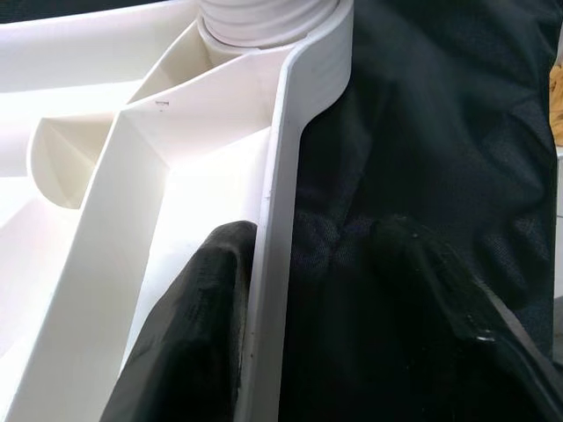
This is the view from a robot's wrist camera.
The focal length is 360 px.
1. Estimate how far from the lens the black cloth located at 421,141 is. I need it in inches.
4.7in
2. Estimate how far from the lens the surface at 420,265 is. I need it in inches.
2.8in
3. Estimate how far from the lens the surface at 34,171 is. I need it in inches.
4.3in
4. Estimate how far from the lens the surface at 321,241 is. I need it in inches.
4.3in
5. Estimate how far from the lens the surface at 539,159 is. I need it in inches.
4.4in
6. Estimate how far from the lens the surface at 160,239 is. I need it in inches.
4.8in
